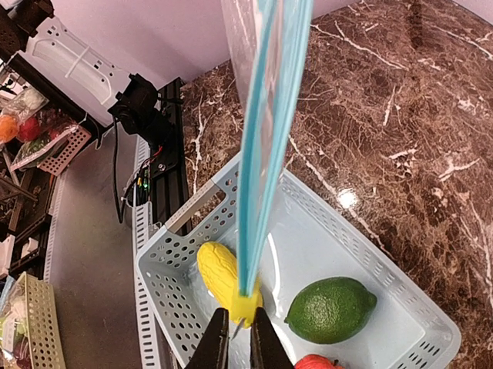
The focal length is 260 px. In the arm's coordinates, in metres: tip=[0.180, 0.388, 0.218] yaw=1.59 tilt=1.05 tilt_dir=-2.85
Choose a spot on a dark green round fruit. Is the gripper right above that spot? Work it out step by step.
Dark green round fruit: pixel (333, 309)
Going straight down, the gripper lands at: (311, 321)
Gap right in the image ~ 0.021 m
Gap up in the image ~ 0.009 m
Image right, in the arm's axes = (cos(yaw), sin(yaw)) = (cos(1.59), sin(1.59)) = (-0.019, 1.000)
Image up, in the arm's axes = (-sin(yaw), cos(yaw)) = (-1.000, -0.019)
Move = gap right * image right + gap up * image up = 0.021 * (-0.019, 1.000) + 0.009 * (-1.000, -0.019) = (-0.009, 0.021) m
Target = tip + move = (0.180, 0.388) + (-0.009, 0.021) = (0.171, 0.409) m
Length of the move = sqrt((-0.009)**2 + 0.021**2) = 0.023 m
Lined up (within 0.02 m)? 0.023 >= 0.02, so no
